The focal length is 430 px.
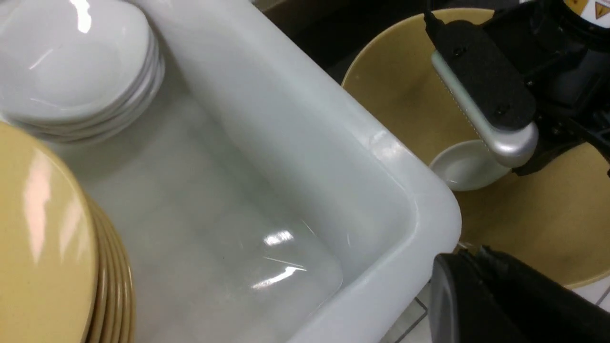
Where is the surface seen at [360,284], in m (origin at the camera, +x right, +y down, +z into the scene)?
(0.024, 0.048, 0.192)

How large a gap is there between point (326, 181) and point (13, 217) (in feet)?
0.548

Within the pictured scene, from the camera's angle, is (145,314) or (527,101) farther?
(145,314)

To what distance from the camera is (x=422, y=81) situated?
0.360 meters

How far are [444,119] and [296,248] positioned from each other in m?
0.171

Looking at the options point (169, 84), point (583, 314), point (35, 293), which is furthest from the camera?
point (169, 84)

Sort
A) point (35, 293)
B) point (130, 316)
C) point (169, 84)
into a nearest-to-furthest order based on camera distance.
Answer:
1. point (35, 293)
2. point (130, 316)
3. point (169, 84)

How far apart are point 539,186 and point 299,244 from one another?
7.73 inches

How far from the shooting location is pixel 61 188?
0.647ft

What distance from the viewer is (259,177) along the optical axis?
14.63 inches

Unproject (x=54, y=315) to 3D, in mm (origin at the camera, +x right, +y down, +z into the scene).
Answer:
(-108, 59, 184)

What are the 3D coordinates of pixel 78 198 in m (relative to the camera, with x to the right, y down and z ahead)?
(-0.103, 0.010, 0.196)

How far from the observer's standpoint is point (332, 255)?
0.341m

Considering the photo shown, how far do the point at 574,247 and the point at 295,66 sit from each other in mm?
218

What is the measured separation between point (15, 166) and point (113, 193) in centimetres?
16.2

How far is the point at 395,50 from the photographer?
337mm

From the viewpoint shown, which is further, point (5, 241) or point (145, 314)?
point (145, 314)

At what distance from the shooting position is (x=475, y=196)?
0.364 meters

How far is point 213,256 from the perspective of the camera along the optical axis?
33.9 centimetres

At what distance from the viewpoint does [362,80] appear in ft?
1.070

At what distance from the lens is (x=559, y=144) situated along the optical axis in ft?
0.731

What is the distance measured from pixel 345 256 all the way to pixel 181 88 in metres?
0.225

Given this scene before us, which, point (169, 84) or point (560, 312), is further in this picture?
point (169, 84)
